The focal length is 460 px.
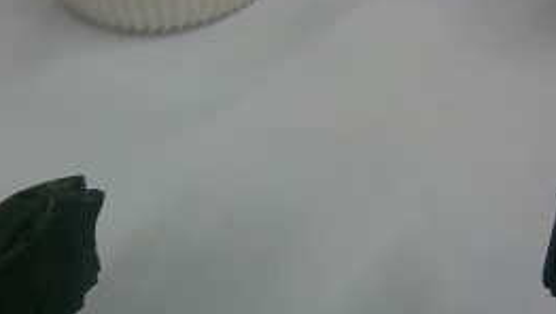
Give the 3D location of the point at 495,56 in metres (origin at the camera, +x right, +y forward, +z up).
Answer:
(0.119, 0.255, 0.055)

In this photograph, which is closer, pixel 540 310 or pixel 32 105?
pixel 540 310

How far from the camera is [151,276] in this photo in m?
0.17

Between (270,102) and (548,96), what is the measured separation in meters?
0.14

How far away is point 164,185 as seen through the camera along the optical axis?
19.3 centimetres

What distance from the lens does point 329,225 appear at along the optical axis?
0.18 meters

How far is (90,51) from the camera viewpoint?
0.24 m

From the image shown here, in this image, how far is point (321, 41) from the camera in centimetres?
25.7

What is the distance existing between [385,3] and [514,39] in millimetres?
76

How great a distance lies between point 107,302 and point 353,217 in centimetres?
9.9

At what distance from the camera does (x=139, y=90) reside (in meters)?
0.23

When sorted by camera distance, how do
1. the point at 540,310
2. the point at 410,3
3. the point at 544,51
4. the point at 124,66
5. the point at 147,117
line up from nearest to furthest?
the point at 540,310 < the point at 147,117 < the point at 124,66 < the point at 544,51 < the point at 410,3

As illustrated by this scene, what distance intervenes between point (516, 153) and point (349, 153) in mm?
78

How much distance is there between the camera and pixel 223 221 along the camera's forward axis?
18.3 centimetres

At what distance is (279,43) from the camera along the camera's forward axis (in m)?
0.25

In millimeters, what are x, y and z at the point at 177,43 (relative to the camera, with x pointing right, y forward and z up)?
(-54, 250, 61)

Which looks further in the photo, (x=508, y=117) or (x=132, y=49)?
(x=132, y=49)

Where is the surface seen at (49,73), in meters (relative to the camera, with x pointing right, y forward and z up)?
(-0.115, 0.232, 0.042)

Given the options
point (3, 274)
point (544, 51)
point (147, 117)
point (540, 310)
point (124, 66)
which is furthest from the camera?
point (544, 51)

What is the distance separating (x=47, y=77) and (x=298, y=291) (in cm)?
16.5

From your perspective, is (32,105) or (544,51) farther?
(544,51)

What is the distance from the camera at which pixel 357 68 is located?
0.24 m

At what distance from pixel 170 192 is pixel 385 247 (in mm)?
90
